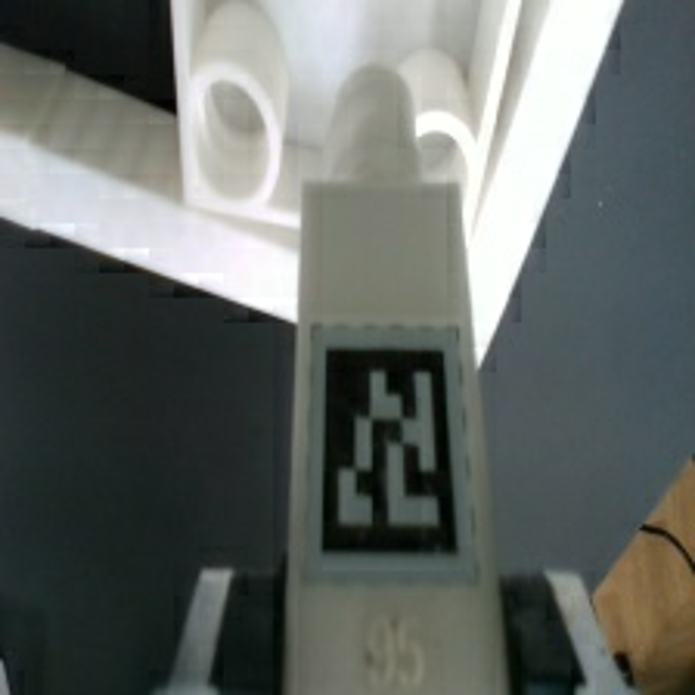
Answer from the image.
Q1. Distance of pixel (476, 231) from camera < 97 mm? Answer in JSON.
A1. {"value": false}

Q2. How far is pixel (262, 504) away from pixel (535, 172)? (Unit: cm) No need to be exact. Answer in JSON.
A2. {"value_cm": 19}

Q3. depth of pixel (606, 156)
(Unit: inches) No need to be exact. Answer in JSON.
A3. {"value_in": 8}

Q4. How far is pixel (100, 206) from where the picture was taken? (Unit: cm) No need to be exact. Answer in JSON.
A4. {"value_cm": 17}

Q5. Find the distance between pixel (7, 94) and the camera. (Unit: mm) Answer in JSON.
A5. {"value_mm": 170}

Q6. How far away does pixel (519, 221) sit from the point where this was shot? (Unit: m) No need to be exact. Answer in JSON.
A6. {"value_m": 0.17}

